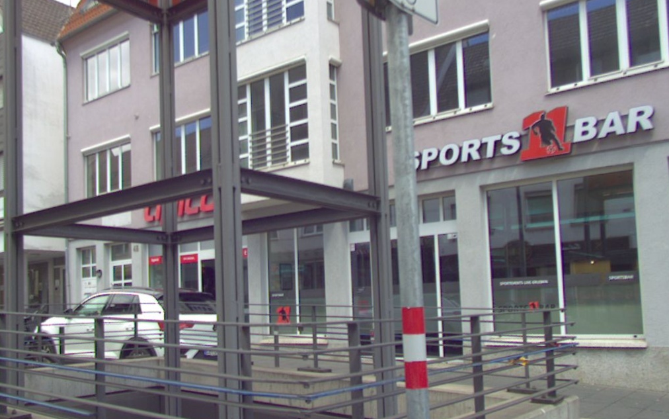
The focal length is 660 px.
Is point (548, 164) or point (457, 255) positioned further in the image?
point (457, 255)

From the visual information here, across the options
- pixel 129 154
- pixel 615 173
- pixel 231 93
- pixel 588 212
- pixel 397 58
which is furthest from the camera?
pixel 129 154

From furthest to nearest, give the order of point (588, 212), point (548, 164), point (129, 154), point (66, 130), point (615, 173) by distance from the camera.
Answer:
point (66, 130), point (129, 154), point (588, 212), point (615, 173), point (548, 164)

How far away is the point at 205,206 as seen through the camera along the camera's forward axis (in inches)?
648

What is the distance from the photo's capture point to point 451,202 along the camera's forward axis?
1533 centimetres

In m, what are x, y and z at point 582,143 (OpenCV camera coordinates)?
(4.03, -1.03, 11.70)

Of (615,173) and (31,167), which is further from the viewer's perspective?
(31,167)

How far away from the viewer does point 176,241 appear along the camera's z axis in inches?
250

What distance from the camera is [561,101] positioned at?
12.0 metres

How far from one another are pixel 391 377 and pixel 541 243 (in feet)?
65.5

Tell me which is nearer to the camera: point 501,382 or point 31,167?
point 501,382

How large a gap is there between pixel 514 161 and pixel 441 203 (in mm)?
1682

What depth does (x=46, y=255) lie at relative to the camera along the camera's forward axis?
23667 millimetres

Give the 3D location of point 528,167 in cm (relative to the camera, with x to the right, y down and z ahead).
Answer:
(333, -68, 1221)

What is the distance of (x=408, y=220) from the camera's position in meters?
2.27

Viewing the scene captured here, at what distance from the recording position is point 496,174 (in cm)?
1248

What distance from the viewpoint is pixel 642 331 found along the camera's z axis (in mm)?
11098

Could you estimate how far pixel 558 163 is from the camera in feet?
39.1

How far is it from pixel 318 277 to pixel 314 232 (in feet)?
3.78

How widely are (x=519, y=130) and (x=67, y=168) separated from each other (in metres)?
14.2

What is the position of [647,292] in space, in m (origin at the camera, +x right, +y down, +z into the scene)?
(4.85, 1.30, 11.07)

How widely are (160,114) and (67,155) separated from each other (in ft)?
50.2

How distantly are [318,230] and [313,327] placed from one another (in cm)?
344
